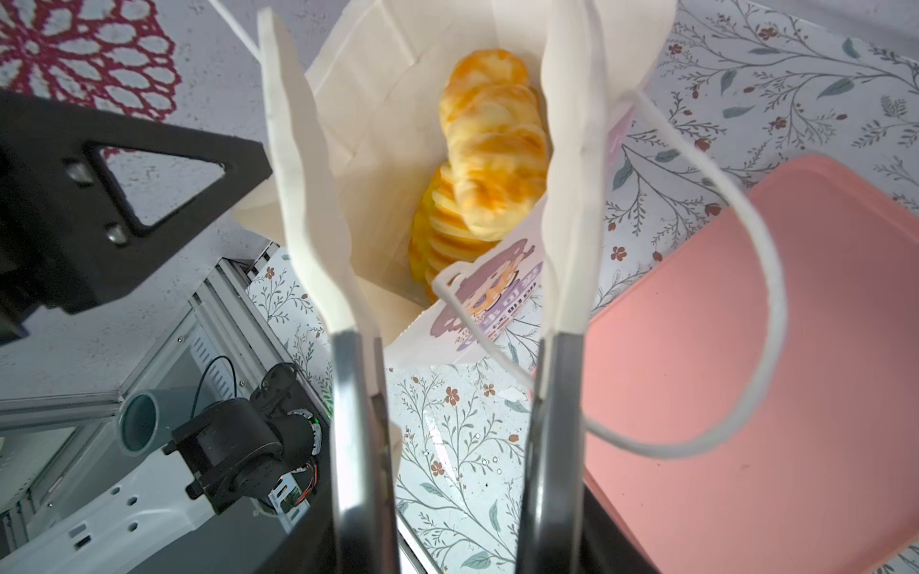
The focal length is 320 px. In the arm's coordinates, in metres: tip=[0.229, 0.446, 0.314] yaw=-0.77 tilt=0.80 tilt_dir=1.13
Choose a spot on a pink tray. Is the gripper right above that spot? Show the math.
Pink tray: at (802, 499)
Where the gripper would land: (452, 462)
Offset right in the picture ≈ 0.224 m
Offset up in the picture ≈ -0.074 m
Picture right, in the arm's axes = (cos(yaw), sin(yaw)) = (cos(-0.77), sin(-0.77)) = (0.718, -0.696)
Picture up, in the arm's axes = (-sin(yaw), cos(yaw)) = (0.696, 0.718)
Move = offset right × picture right + offset up × picture up = 0.224 × (0.718, -0.696) + (-0.074) × (0.696, 0.718) = (0.109, -0.209) m
Target = tip + move = (0.229, 0.446) + (0.109, -0.209) = (0.338, 0.237) m
Length of the move = √(0.109² + (-0.209)²) = 0.236 m
Lined up (within 0.02 m)? 0.236 ≥ 0.02, so no
